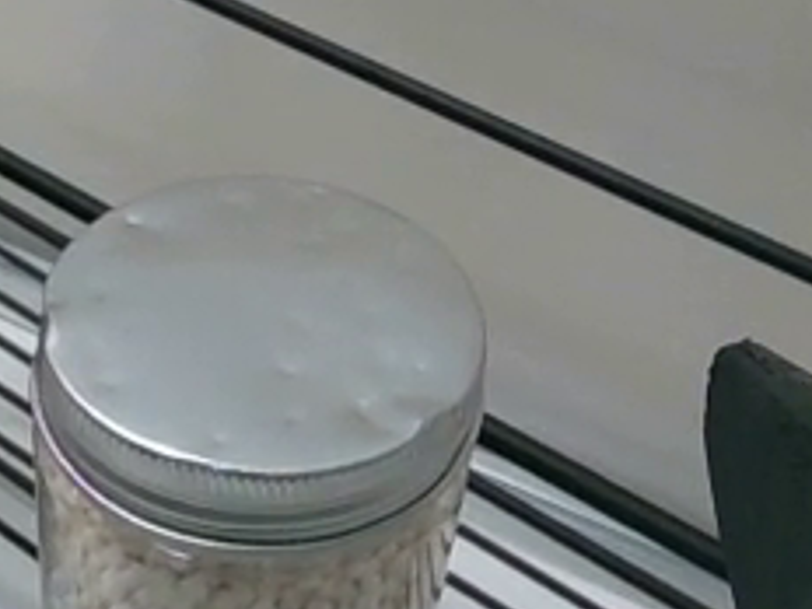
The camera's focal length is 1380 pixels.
the lid at x=260, y=355 est. width - 0.055 meters
